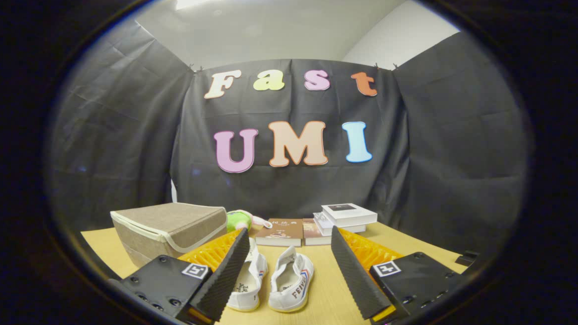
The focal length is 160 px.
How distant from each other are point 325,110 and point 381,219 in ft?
3.075

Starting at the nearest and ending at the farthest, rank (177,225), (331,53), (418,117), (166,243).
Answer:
(166,243) → (177,225) → (418,117) → (331,53)

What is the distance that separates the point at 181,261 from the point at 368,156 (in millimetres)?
1104

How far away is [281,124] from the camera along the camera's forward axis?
1057 millimetres

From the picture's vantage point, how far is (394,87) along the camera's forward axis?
1.017 m

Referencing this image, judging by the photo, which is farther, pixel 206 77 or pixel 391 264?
pixel 206 77

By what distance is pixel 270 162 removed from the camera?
101.7cm

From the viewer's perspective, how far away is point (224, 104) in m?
1.102

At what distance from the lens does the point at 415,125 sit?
90.4cm

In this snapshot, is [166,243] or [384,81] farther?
[384,81]

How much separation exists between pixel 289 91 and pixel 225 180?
854 mm

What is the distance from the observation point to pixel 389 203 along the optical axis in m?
0.896

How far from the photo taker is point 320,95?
1.090 metres

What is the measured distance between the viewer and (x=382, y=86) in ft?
3.457

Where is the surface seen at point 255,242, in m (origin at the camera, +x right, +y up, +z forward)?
(-0.119, -0.321, 0.504)

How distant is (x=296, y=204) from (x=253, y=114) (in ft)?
2.478

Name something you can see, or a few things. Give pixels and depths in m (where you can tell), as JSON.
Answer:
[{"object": "tabletop", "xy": [319, 305]}, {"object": "green toy", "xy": [240, 219], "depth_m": 0.560}]

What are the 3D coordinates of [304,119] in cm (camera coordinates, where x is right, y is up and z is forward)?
(10.4, 33.1, 106.0)
